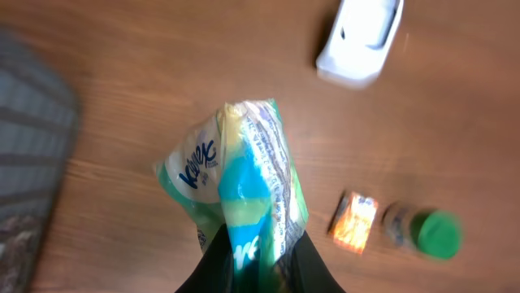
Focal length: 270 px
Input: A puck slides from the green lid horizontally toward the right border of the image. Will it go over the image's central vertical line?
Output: no
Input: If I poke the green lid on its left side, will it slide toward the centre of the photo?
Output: no
